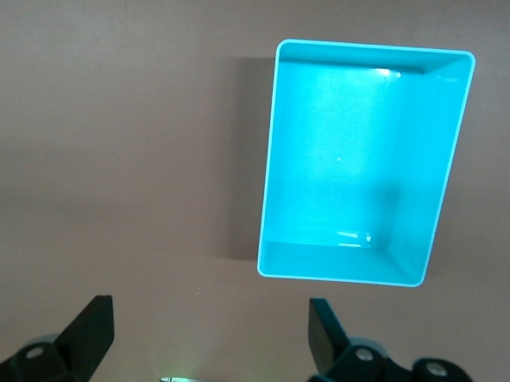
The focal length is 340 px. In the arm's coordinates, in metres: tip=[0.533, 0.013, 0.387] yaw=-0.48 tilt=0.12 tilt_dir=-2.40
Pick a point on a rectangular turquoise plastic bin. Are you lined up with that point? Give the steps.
Rectangular turquoise plastic bin: pixel (367, 117)
Where the gripper would land: (237, 165)
Offset right in the picture ≈ 0.202 m
Offset up in the picture ≈ 0.075 m
Picture right, in the arm's axes = (cos(yaw), sin(yaw)) = (cos(-0.48), sin(-0.48)) = (0.887, -0.462)
Picture up, in the arm's axes = (-sin(yaw), cos(yaw)) = (0.462, 0.887)
Move = offset right * picture right + offset up * picture up = 0.202 * (0.887, -0.462) + 0.075 * (0.462, 0.887) = (0.214, -0.027) m
Target = tip + move = (0.533, 0.013) + (0.214, -0.027) = (0.747, -0.014) m
Distance to move = sqrt(0.214^2 + (-0.027)^2) = 0.216 m
Lined up (within 0.02 m)? 0.216 >= 0.02, so no
